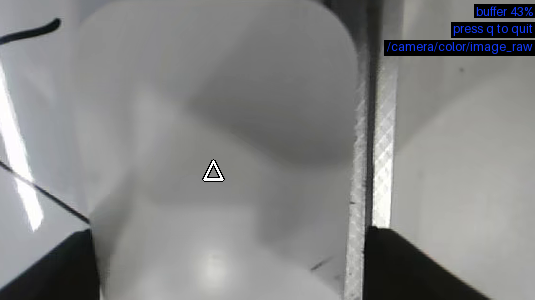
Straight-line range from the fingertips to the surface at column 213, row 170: 3 cm.
